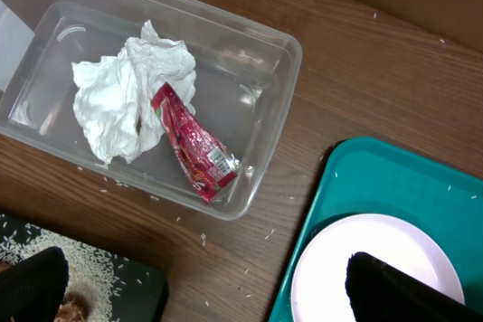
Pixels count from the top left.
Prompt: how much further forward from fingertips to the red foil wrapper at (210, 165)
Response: approx. 236 mm

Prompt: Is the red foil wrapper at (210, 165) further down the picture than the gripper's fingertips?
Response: no

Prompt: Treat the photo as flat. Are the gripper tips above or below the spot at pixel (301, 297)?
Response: above

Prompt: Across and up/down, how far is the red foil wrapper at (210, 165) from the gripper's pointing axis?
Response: 2 mm to the right, 84 mm down

